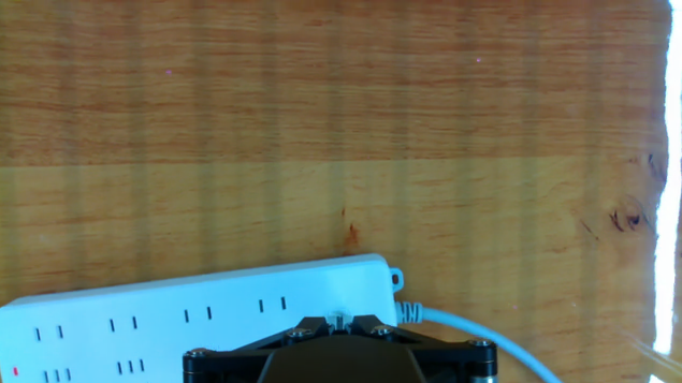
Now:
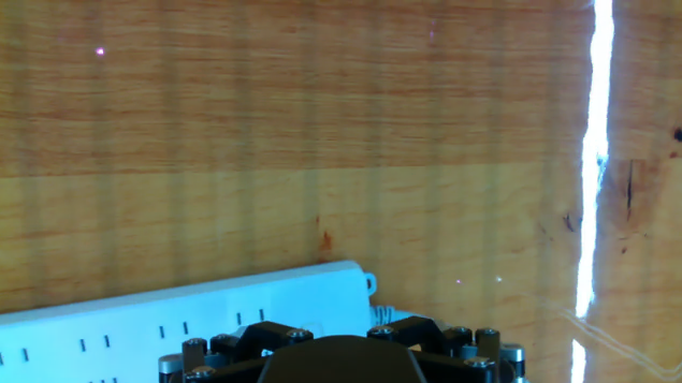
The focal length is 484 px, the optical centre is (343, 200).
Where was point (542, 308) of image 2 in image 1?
[587, 314]
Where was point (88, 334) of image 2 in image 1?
[118, 314]
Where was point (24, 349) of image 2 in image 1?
[59, 326]
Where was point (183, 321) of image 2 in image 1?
[207, 306]
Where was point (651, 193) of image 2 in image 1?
out of view
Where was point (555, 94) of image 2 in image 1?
[597, 83]
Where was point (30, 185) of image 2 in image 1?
[73, 173]
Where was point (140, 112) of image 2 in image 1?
[173, 104]
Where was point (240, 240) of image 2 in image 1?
[265, 231]
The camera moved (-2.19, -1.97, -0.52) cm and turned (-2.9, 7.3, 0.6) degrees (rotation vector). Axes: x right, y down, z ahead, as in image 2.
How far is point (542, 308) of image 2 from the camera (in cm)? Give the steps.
Match in image 1: (587, 314)
Lens distortion: small
Corrected for the turn = (587, 314) rotated by (2.9, -7.3, -0.6) degrees = (513, 281)
Parallax in x = 513 − 542 = -29 px
Pixels from centre = 513 − 343 = 170 px
Depth = (focal length × move right − pixels from centre × move ahead) / parallax = (484 × (-2.19) − 170 × (-0.52)) / (-29) = (-1059.96 − (-88.4)) / (-29) = -971.56 / (-29) = 33.5 cm
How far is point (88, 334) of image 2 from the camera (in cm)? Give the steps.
Match in image 1: (118, 314)
Lens distortion: small
Corrected for the turn = (118, 314) rotated by (2.9, -7.3, -0.6) degrees = (42, 298)
Parallax in x = 42 − 88 = -46 px
Pixels from centre = 42 − 343 = -301 px
Depth = (focal length × move right − pixels from centre × move ahead) / parallax = (484 × (-2.19) − (-301) × (-0.52)) / (-46) = (-1059.96 − 156.52) / (-46) = -1216.48 / (-46) = 26.4 cm
